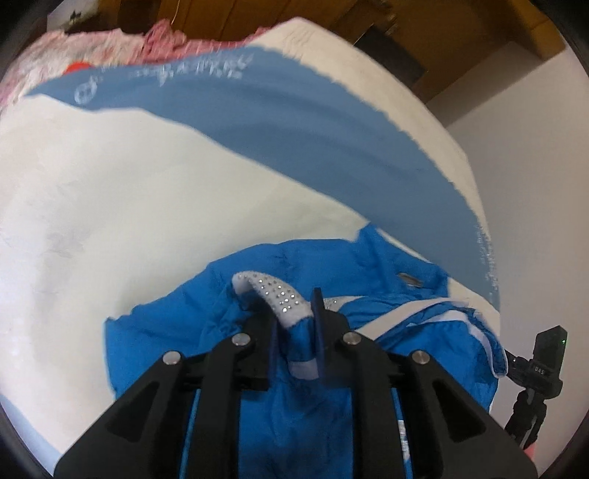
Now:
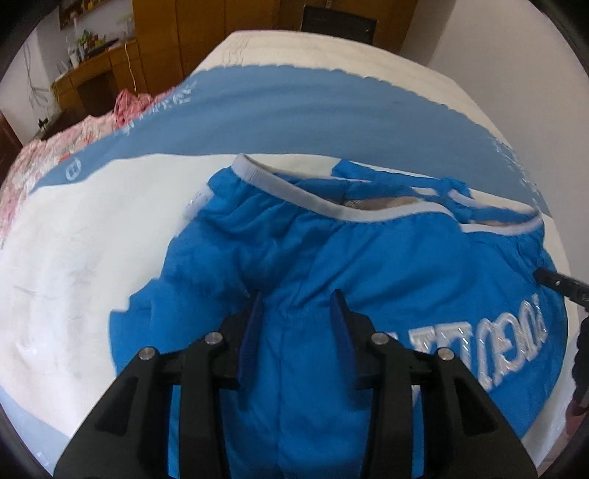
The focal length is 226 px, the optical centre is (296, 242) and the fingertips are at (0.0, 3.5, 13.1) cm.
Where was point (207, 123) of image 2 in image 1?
[253, 118]
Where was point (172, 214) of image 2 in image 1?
[189, 222]
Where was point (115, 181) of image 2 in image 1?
[132, 137]
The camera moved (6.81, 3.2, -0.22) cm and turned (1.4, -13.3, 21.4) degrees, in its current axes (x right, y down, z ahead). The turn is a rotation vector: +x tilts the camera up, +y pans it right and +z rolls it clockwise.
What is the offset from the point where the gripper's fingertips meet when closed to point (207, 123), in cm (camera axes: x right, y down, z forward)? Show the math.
Match in image 1: (253, 118)
Lens distortion: too large to triangulate
Estimated depth ≈ 23.7 cm
Right of the camera ≈ -11.2 cm
Down from the camera ≈ -14.8 cm
From the fingertips = (right, down, depth) - fingertips = (-11.2, -14.8, 23.7) - (0.0, 3.5, 13.1) = (-11.2, -18.3, 10.6) cm
Would the fingertips close on that exact spot? no
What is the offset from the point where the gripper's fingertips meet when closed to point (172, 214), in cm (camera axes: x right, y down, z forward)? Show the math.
Match in image 1: (189, 222)
Lens distortion: too large to triangulate
Estimated depth ≈ 17.9 cm
Right of the camera ≈ -11.1 cm
Down from the camera ≈ -2.5 cm
From the fingertips = (right, down, depth) - fingertips = (-11.1, -2.5, 17.9) - (0.0, 3.5, 13.1) = (-11.1, -6.0, 4.8) cm
Would the fingertips close on that exact spot? no
